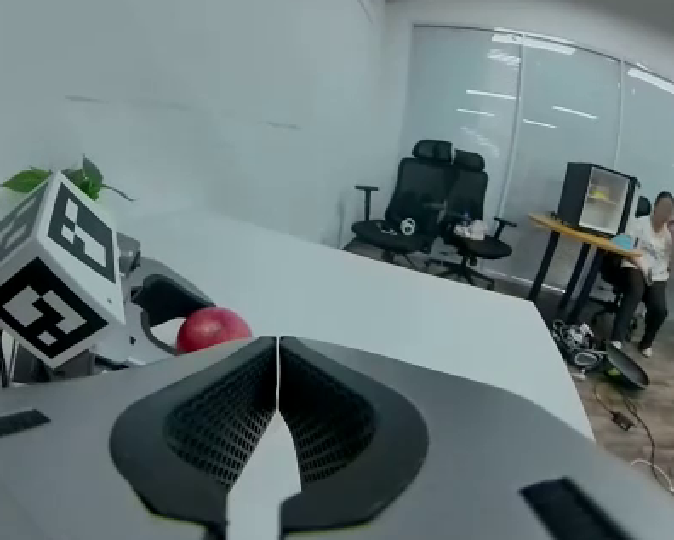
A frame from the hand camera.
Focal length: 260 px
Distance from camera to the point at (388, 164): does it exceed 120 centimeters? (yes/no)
Yes.

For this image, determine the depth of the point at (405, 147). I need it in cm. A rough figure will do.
227 centimeters.

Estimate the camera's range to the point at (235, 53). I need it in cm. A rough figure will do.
Its depth is about 59 centimeters.

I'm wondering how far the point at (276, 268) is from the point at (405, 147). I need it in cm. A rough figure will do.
Roughly 227 centimeters in a straight line.

